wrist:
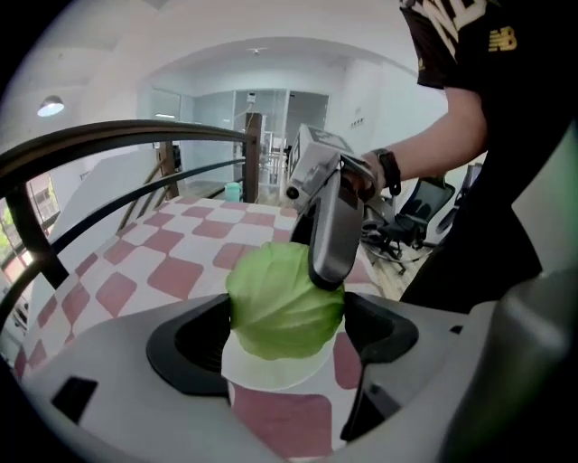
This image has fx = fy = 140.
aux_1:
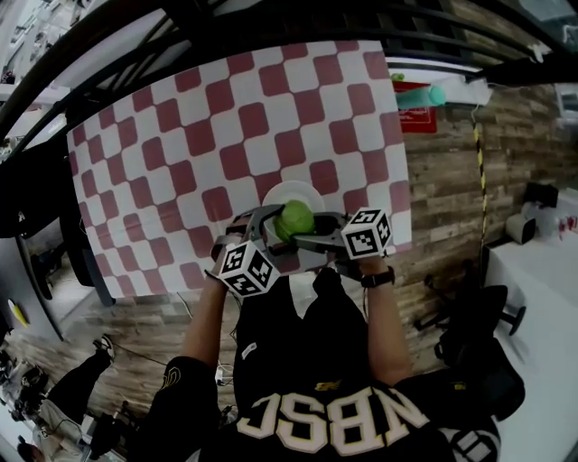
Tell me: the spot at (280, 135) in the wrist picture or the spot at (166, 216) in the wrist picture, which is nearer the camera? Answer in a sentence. Looking at the spot at (280, 135) in the wrist picture and the spot at (166, 216) in the wrist picture, what sits nearer the lens is the spot at (166, 216) in the wrist picture.
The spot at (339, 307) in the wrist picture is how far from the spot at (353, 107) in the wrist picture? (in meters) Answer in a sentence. The distance separating the spot at (353, 107) in the wrist picture and the spot at (339, 307) in the wrist picture is roughly 2.86 meters.
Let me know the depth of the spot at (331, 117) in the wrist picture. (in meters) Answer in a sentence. The range from the camera to the spot at (331, 117) in the wrist picture is 2.72 meters.
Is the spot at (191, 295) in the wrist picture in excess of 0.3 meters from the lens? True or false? false
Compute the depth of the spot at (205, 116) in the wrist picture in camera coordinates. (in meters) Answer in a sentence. In camera coordinates, the spot at (205, 116) in the wrist picture has a depth of 2.80 meters.
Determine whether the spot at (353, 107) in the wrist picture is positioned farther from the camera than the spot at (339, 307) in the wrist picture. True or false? true
